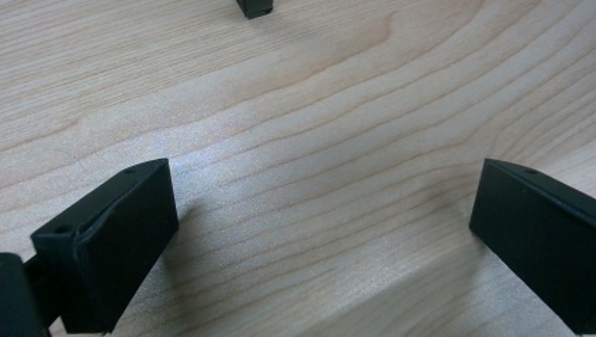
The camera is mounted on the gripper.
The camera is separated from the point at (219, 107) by 15 cm.
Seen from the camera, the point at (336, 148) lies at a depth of 14 cm.
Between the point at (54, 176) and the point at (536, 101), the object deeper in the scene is the point at (536, 101).
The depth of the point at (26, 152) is 14 cm.
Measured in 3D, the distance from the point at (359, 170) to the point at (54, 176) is 14 cm.
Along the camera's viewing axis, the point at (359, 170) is 14 cm out.
